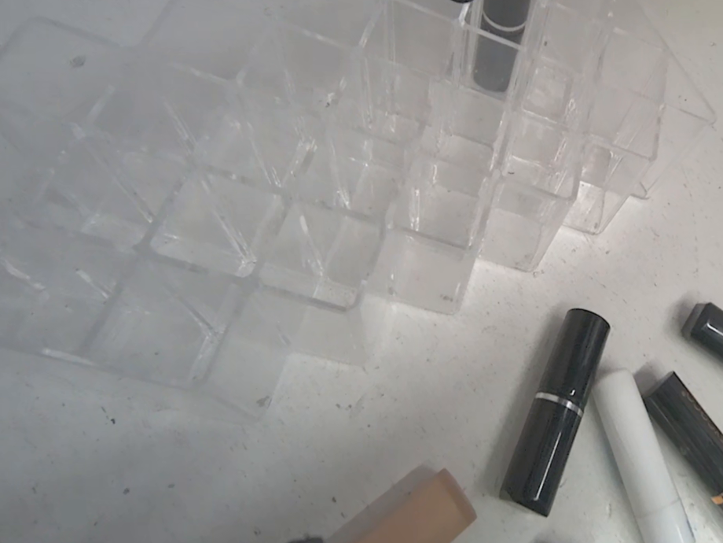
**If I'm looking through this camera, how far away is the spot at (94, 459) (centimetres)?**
Roughly 22.3 cm.

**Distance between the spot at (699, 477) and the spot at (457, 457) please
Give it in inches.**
Roughly 4.1 in.

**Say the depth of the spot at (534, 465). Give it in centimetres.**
Roughly 19.1 cm.

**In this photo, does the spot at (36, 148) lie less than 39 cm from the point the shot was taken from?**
Yes.

